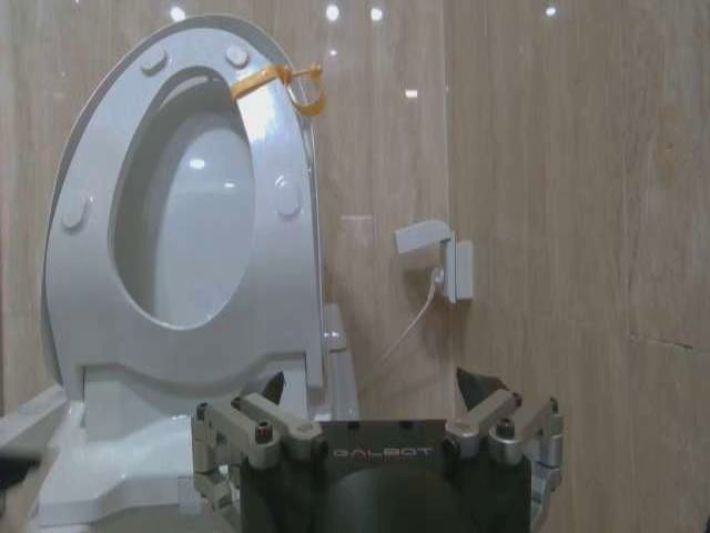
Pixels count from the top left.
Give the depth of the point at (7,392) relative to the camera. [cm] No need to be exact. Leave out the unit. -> 79
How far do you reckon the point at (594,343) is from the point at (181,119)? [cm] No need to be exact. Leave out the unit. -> 61
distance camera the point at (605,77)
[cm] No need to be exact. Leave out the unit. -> 34
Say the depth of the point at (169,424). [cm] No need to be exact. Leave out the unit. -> 51
